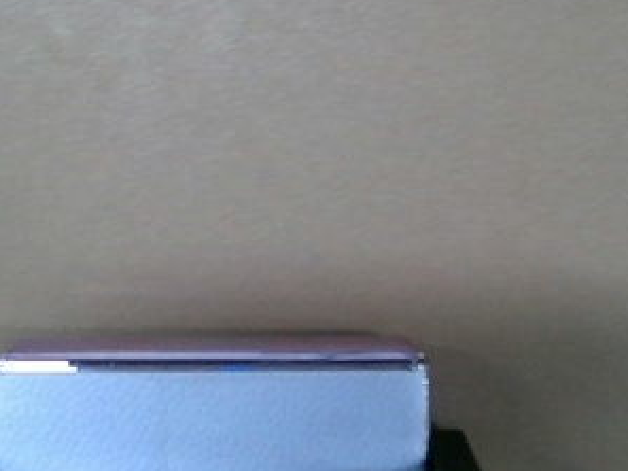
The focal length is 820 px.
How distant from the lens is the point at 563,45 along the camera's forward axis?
150mm

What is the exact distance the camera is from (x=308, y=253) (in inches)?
6.04

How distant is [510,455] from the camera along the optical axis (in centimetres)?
15.5

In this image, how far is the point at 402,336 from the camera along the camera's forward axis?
0.153 m

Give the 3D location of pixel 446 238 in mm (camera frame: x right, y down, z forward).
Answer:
(24, 0, 152)

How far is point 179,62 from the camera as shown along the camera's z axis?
152 millimetres

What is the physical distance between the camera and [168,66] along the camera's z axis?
152mm

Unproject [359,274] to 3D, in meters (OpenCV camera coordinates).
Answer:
(0.008, 0.007, 0.153)

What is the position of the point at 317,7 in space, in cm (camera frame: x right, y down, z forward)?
(0.1, -4.3, 15.0)

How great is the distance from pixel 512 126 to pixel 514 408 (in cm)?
5.1

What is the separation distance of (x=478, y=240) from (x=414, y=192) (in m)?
0.015

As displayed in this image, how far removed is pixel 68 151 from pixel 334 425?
7.0 centimetres

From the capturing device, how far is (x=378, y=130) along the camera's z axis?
0.152m

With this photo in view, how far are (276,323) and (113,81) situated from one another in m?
0.055

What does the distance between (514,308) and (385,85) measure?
0.154 feet

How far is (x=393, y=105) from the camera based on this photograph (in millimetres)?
151

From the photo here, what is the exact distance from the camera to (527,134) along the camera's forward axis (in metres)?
0.151
